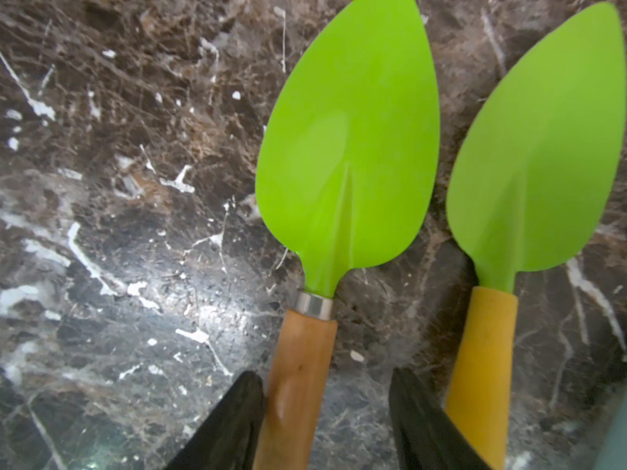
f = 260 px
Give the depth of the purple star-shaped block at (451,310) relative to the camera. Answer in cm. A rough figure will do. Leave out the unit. can't see any purple star-shaped block
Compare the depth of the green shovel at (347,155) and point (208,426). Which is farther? green shovel at (347,155)
